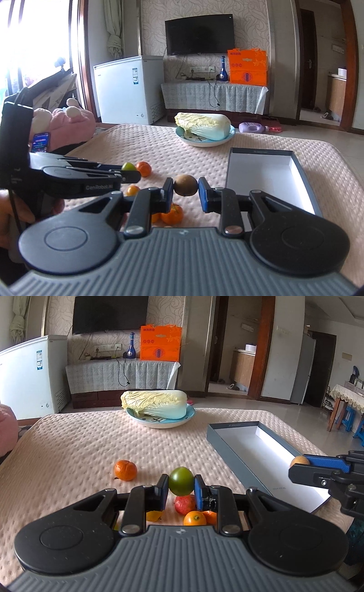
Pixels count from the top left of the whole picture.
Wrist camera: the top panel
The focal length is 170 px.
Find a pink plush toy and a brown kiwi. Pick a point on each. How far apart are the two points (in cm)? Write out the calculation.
Pink plush toy: at (68, 123), depth ≈ 52.5 cm
Brown kiwi: at (184, 185), depth ≈ 14.0 cm
Offset in the image plane ≈ 45.0 cm
Depth offset = 52.5 - 14.0 = 38.5 cm
Distance = sqrt(offset in the image plane^2 + depth offset^2) = sqrt(45.0^2 + 38.5^2) = 59.2 cm
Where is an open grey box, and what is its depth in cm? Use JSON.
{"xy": [262, 174], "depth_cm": 36.9}
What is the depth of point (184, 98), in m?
1.97
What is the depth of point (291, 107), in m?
1.88
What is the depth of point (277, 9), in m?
1.40
